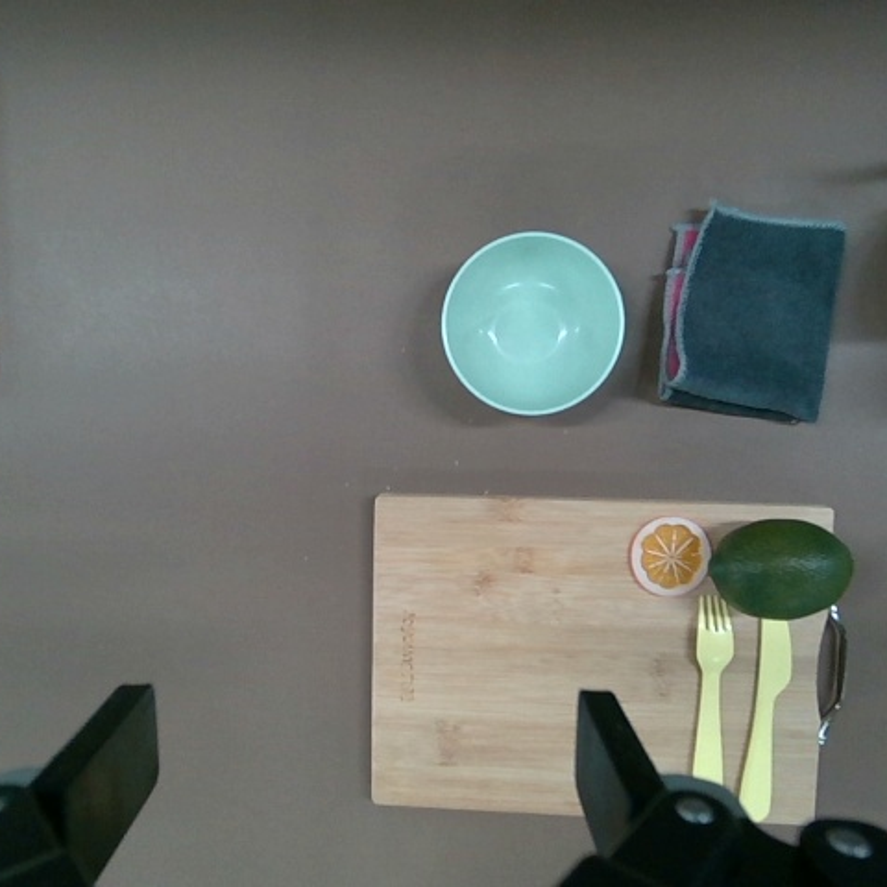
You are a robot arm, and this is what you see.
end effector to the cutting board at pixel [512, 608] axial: 35.0cm
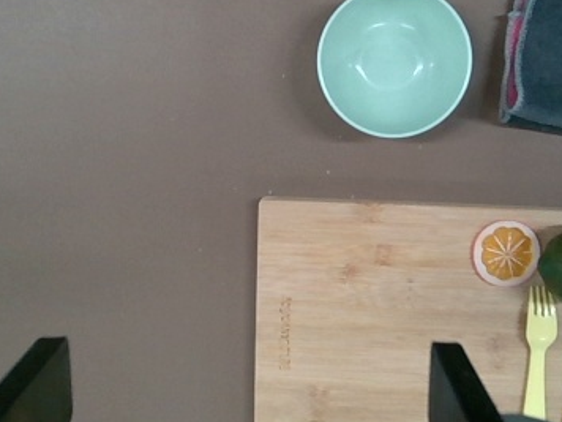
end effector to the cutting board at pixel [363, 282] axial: 35.9cm
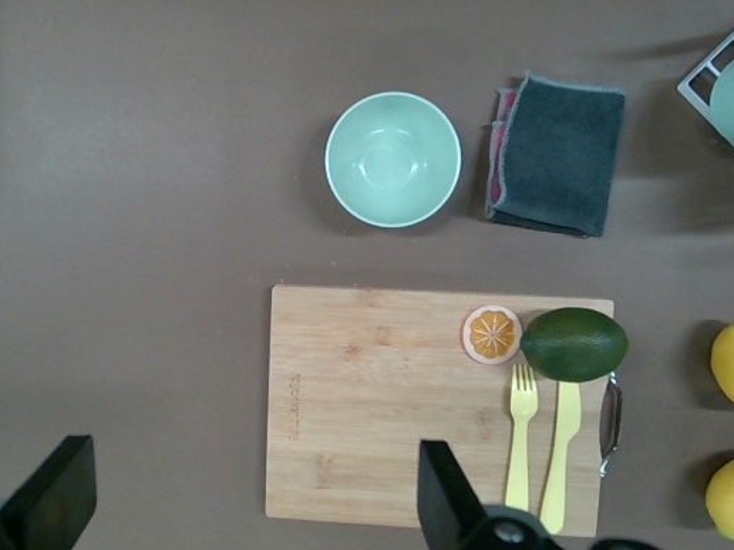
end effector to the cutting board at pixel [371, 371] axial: 36.7cm
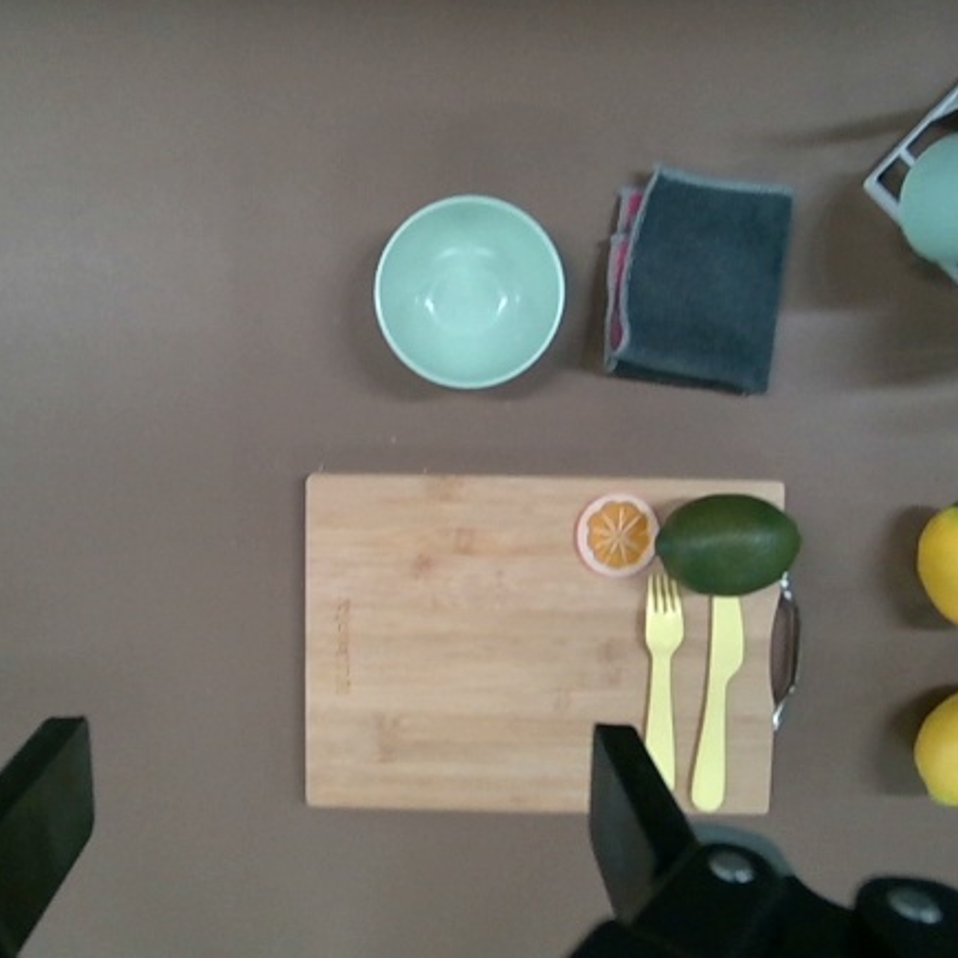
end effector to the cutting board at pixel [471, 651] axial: 41.5cm
